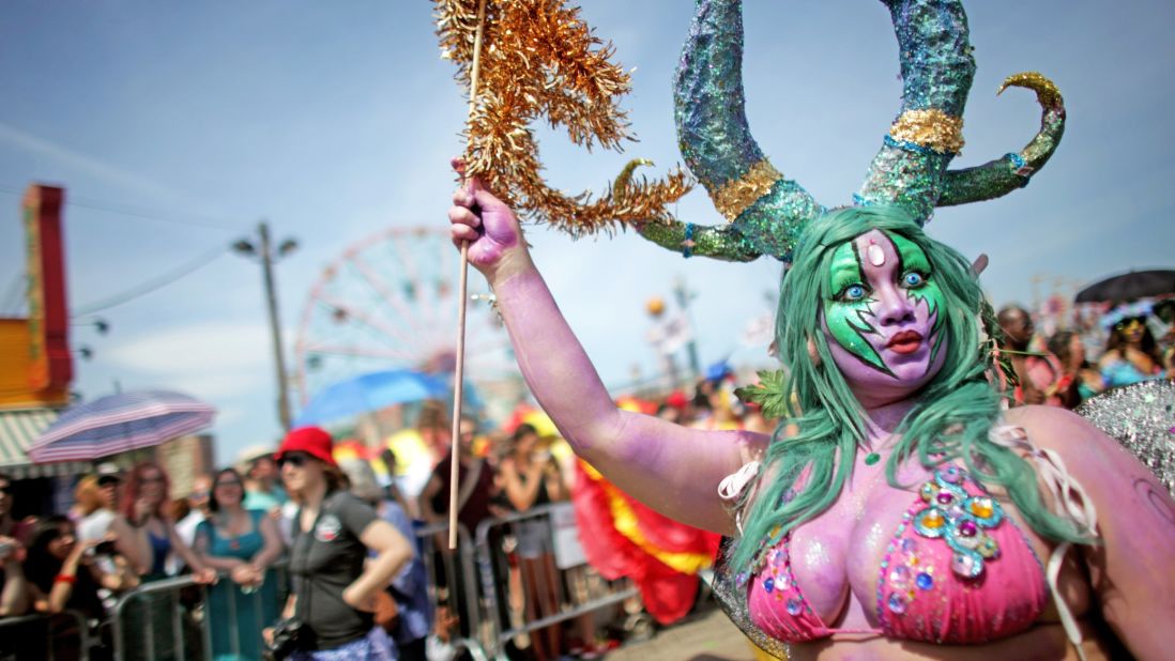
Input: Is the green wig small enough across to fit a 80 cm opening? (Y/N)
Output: Y
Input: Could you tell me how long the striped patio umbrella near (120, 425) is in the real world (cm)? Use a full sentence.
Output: The physical length of the striped patio umbrella near (120, 425) comes to roughly 95 cm.
